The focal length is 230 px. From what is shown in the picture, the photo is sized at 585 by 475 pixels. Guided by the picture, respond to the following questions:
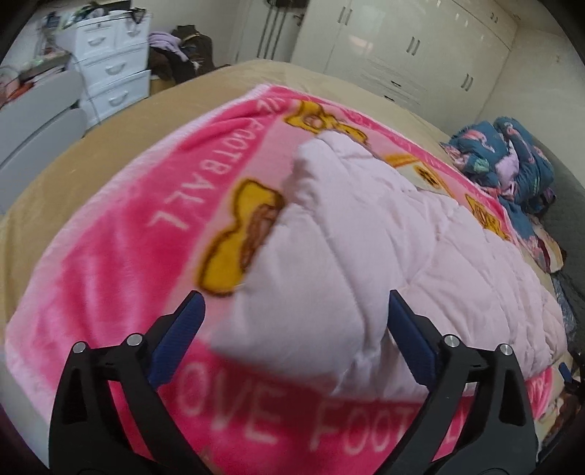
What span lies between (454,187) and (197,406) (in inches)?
30.70

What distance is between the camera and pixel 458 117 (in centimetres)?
197.5

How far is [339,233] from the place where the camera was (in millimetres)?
109

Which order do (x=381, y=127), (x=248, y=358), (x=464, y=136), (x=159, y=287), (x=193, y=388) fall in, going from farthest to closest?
(x=464, y=136), (x=381, y=127), (x=159, y=287), (x=193, y=388), (x=248, y=358)

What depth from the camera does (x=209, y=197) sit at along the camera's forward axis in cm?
25.6

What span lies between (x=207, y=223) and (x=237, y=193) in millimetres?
59

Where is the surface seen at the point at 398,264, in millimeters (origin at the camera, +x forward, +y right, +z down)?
(130, 67, 20)

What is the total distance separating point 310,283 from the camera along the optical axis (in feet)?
0.291

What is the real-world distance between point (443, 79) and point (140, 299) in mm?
3041

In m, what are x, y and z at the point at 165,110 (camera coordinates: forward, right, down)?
(0.406, -0.296, -0.283)

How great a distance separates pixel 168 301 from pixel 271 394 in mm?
114

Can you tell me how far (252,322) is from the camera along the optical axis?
0.080 m

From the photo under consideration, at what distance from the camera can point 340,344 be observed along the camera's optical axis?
0.082 metres

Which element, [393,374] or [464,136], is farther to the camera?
[464,136]

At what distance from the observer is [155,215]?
8.44 inches

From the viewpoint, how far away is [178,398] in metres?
0.116

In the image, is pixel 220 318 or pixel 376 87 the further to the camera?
pixel 376 87
